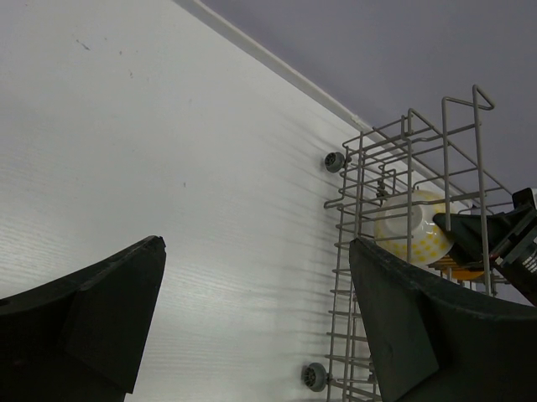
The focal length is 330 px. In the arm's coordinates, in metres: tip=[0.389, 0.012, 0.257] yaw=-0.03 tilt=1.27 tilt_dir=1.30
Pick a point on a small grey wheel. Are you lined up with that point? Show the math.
Small grey wheel: at (314, 376)
Going straight down, the gripper lands at: (121, 278)
Offset right in the picture ~ 0.253 m
Offset up in the picture ~ -0.119 m
Picture right, in the arm's axes = (cos(yaw), sin(yaw)) = (cos(-0.03), sin(-0.03)) = (1.000, -0.030)
Picture up, in the arm's axes = (-sin(yaw), cos(yaw)) = (0.030, 1.000)
Move = offset right * picture right + offset up * picture up = 0.253 * (1.000, -0.030) + (-0.119) * (0.030, 1.000) = (0.249, -0.127) m
Target = tip + move = (0.389, 0.012) + (0.249, -0.127) = (0.638, -0.115) m
Distance to move = sqrt(0.249**2 + (-0.127)**2) = 0.280 m
Lined up (within 0.02 m)? 0.280 >= 0.02, so no
